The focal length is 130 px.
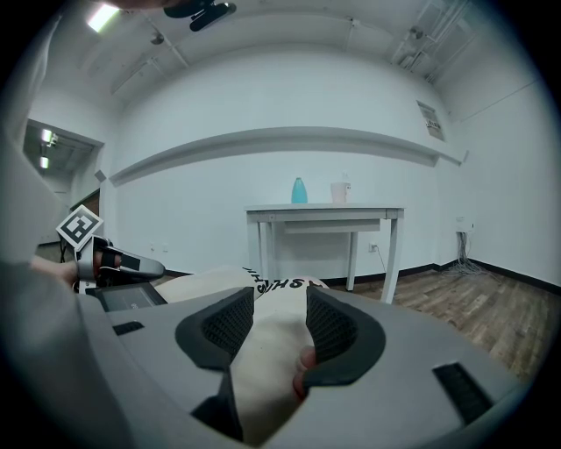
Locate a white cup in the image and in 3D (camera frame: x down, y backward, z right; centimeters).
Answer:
(339, 192), at (-14.4, -58.2, 28.3)

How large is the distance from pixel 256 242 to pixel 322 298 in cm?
52.3

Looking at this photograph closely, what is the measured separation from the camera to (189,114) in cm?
103.7

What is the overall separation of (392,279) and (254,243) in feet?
2.460

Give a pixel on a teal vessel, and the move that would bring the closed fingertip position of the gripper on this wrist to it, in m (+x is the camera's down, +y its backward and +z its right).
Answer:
(298, 190), offset (-0.210, -0.519, 0.099)

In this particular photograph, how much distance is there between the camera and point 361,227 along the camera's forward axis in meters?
0.607

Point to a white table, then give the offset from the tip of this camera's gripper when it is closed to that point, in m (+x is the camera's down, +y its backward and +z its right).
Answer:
(324,210), offset (-0.107, -0.453, 0.205)

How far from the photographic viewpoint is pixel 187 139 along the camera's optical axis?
41.85 inches

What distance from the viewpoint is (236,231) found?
1.235 meters

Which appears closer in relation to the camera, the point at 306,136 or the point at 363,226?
the point at 363,226

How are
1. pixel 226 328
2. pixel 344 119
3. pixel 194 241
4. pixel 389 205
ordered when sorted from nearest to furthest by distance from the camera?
pixel 226 328 → pixel 389 205 → pixel 344 119 → pixel 194 241

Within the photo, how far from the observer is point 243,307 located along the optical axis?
93 mm

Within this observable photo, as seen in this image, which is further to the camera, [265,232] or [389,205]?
[265,232]

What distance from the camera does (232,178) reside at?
47.17 inches

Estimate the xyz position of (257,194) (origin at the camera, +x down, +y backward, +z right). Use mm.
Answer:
(-266, -1191, -203)

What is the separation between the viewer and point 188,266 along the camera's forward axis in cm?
132.2

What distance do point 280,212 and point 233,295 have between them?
1.620 ft

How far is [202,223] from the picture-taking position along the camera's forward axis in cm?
126.0

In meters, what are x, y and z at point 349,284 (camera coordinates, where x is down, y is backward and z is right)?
(0.550, -1.045, 0.626)

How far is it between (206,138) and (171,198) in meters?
0.791
